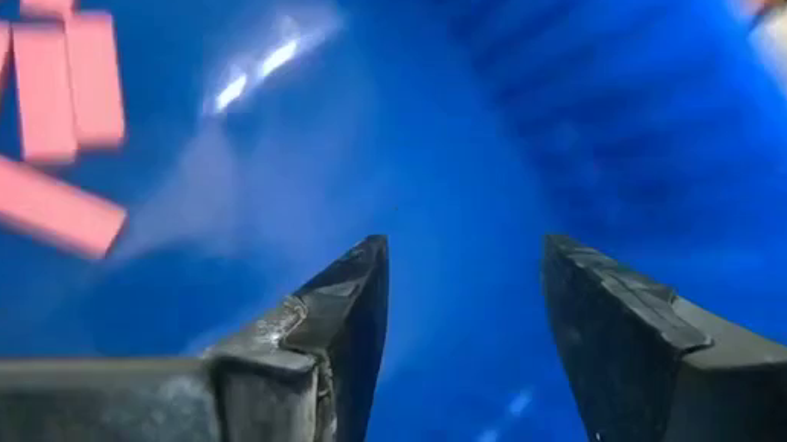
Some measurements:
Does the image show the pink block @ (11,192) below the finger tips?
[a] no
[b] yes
a
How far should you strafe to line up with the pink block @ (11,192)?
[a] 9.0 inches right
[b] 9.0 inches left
b
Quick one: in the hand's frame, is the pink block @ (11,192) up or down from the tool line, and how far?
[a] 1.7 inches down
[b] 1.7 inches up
a
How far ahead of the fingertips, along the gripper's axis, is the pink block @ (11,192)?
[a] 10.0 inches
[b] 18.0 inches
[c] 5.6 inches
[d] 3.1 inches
c
